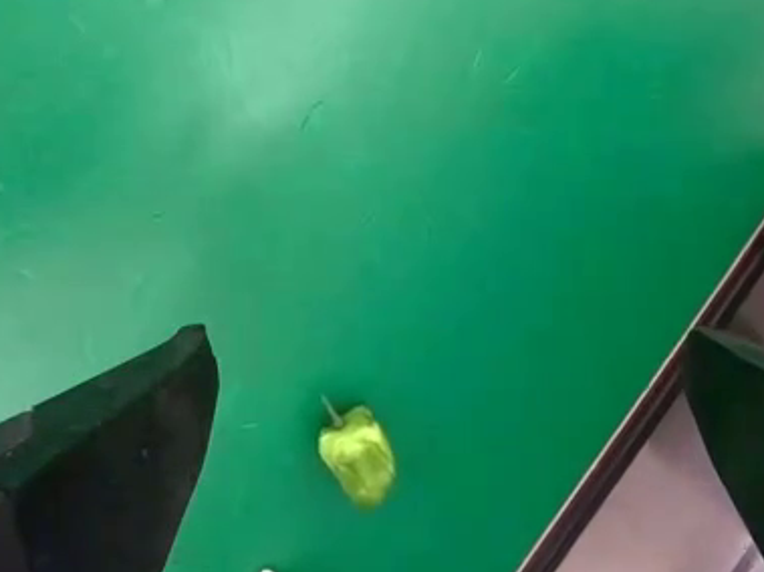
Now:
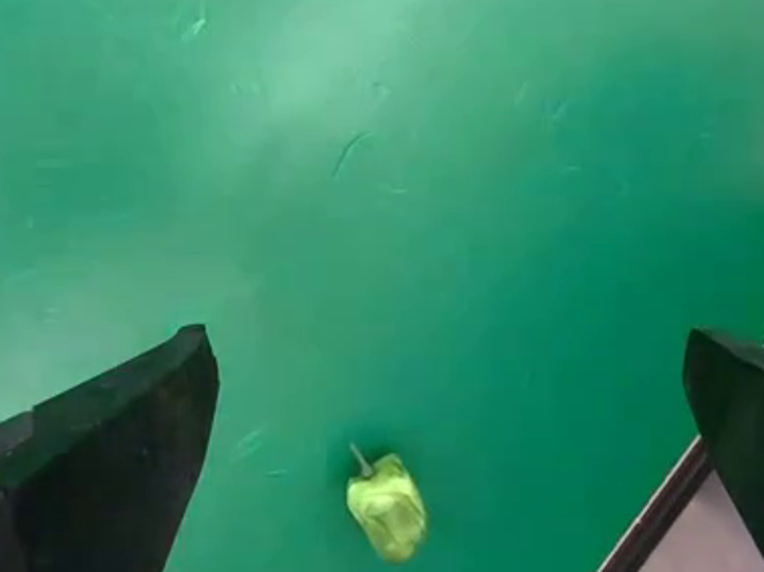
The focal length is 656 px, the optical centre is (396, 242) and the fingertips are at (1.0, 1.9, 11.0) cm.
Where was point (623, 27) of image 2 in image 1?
out of view
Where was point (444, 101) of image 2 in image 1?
[403, 68]
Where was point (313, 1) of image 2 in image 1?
out of view
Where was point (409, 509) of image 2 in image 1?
[378, 455]
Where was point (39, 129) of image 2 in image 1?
[5, 97]
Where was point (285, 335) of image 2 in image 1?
[254, 298]
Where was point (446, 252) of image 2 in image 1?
[407, 215]
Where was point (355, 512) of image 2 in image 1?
[327, 459]
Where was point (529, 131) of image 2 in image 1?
[483, 96]
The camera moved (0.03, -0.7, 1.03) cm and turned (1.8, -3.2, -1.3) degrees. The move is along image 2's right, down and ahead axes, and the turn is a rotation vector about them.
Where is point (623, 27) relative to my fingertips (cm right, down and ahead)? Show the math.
Match in image 1: out of view, so can't triangulate
Depth ≈ 25.9 cm
Right of the camera ≈ 9.1 cm
Down from the camera ≈ -8.6 cm
From the fingertips = (right, down, depth) - fingertips = (9.1, -8.6, 25.9) - (1.0, 1.9, 11.0) = (8.1, -10.5, 14.9) cm
If I closed now, would that point be between the fingertips? no
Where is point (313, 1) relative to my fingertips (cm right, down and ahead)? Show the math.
Match in image 1: out of view, so can't triangulate
Depth ≈ 21.5 cm
Right of the camera = (x - centre x) · depth / focal length = (313 - 396) · 21.5 / 656 = -2.7 cm
Down from the camera = (y - centre y) · depth / focal length = (1 - 242) · 21.5 / 656 = -7.9 cm
From the fingertips = (right, down, depth) - fingertips = (-2.7, -7.9, 21.5) - (1.0, 1.9, 11.0) = (-3.7, -9.8, 10.5) cm
If I closed now, would that point be between the fingertips? no
